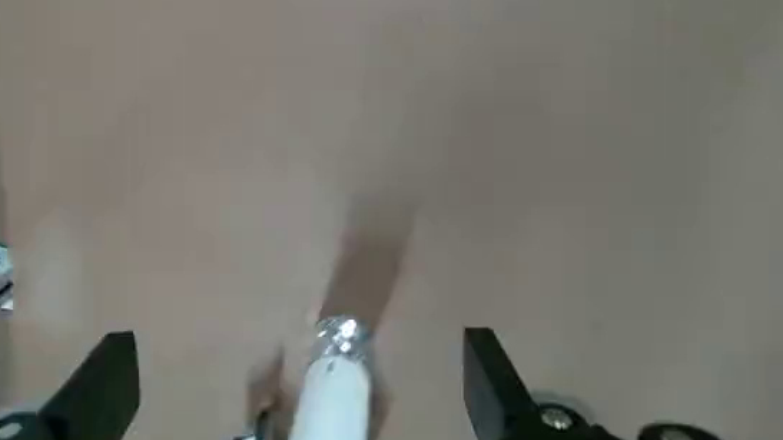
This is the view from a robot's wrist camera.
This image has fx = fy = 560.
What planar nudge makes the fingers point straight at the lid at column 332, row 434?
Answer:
right by 0.6 cm, down by 19.6 cm
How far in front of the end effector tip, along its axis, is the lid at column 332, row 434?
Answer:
about 23.7 cm
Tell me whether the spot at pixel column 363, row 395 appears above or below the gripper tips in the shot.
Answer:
below
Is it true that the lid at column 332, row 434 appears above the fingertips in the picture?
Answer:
no
